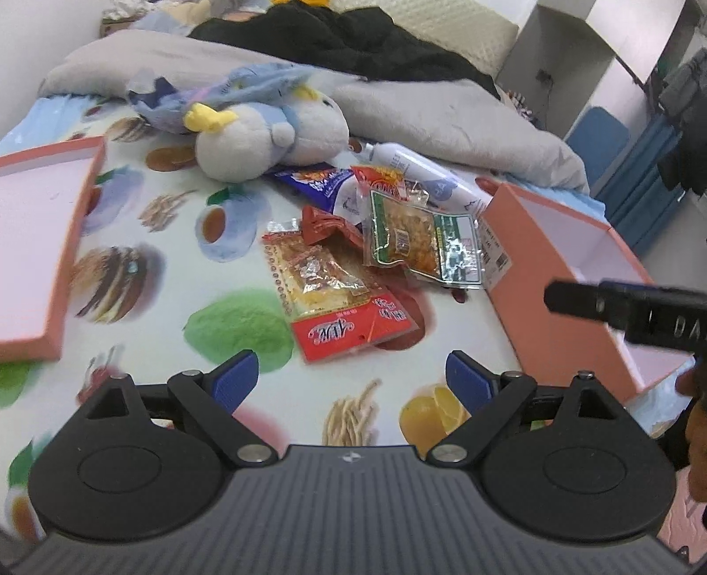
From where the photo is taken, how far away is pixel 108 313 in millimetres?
227

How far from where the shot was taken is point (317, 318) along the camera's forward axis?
0.966ft

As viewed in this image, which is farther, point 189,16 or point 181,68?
point 189,16

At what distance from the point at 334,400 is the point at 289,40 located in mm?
713

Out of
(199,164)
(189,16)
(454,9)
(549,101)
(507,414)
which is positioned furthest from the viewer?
(549,101)

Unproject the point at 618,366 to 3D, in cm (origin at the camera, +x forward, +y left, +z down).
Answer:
(22.3, -24.0, 8.0)

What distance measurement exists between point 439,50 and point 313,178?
0.708 metres

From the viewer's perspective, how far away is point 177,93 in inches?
14.47

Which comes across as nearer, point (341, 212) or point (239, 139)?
point (239, 139)

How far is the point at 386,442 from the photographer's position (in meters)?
0.237

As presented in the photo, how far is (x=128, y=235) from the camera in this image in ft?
0.951

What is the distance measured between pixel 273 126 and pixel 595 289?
1.159 ft

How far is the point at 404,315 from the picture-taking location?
31.2cm

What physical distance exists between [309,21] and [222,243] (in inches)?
23.34

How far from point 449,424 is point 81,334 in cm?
32.7

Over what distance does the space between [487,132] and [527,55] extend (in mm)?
1733

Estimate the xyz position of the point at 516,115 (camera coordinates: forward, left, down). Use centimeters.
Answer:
(85.8, -50.6, -50.7)

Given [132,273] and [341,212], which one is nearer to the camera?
[132,273]

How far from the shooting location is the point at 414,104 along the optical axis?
62.3 centimetres

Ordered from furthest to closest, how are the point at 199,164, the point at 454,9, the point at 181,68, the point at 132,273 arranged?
the point at 454,9
the point at 181,68
the point at 199,164
the point at 132,273

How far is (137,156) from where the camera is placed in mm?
370

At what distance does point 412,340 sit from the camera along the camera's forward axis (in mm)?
327

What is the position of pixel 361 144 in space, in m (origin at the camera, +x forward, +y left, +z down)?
(0.578, -0.013, -0.245)
